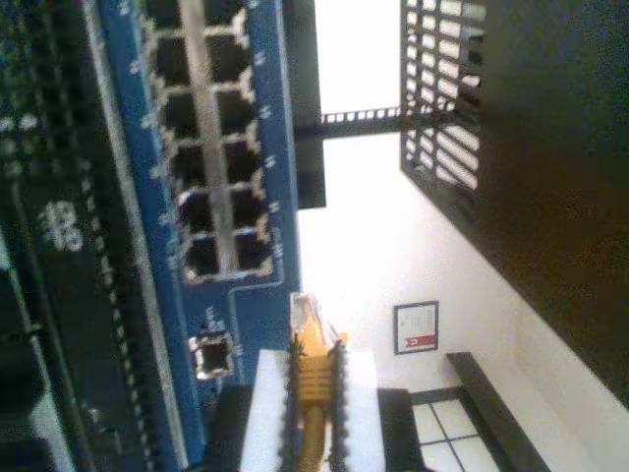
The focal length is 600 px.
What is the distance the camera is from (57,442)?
0.18m

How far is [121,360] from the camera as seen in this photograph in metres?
0.17

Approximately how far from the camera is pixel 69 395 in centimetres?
17.5

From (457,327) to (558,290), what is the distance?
320.8cm

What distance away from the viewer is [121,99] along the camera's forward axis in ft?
0.51

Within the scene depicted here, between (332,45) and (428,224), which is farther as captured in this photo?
(428,224)

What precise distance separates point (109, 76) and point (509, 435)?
131.68 inches

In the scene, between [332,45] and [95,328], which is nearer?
[95,328]

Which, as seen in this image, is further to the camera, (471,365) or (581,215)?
(471,365)

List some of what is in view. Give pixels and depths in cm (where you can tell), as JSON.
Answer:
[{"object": "blue switch", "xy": [260, 147], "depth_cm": 16.7}, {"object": "orange-yellow cable", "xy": [314, 378]}]

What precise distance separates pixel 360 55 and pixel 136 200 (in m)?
2.62

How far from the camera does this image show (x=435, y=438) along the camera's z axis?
10.881ft

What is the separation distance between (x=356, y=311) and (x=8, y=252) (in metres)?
3.14

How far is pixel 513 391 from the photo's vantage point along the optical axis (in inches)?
137.49

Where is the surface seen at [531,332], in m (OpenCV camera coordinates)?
(1.209, 0.571, 3.477)

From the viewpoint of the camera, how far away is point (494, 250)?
0.42 meters

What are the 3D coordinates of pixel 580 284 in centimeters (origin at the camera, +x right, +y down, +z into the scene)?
(13.6, 2.7, 31.6)

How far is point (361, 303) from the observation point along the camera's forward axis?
127.23 inches
